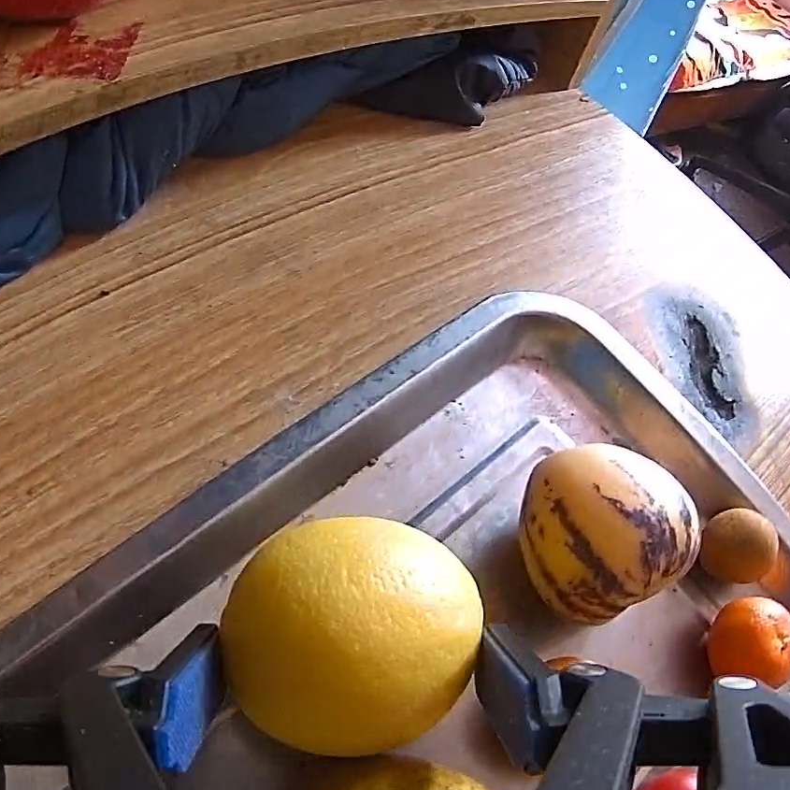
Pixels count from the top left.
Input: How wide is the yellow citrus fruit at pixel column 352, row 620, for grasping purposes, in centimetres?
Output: ~5 cm
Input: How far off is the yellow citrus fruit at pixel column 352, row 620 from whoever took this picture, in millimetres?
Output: ~130 mm
